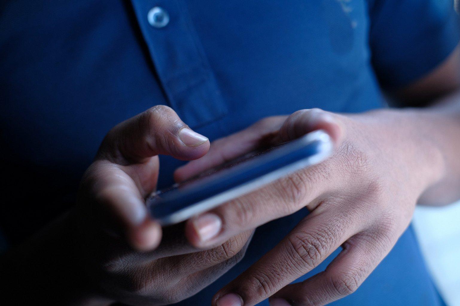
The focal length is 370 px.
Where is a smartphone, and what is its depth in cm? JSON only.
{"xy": [237, 178], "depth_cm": 24.5}
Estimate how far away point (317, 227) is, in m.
0.36
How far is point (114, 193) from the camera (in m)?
0.29
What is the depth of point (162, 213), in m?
0.25
